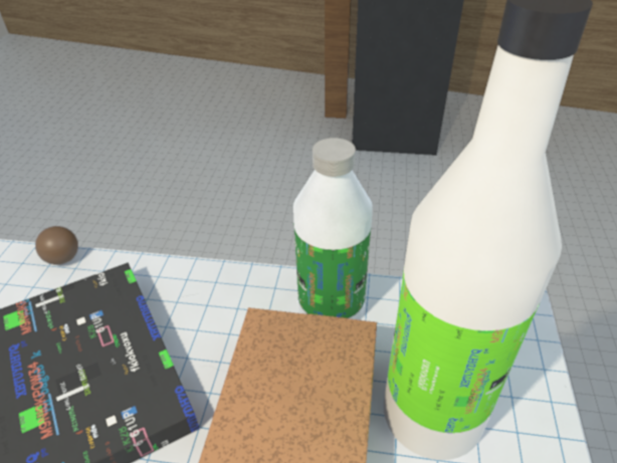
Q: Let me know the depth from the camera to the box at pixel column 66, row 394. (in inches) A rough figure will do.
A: ~15 inches
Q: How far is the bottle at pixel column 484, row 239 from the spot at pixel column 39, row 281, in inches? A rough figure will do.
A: ~17 inches
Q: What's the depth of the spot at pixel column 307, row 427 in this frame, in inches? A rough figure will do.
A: ~13 inches
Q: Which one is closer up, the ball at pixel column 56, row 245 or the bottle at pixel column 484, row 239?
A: the bottle
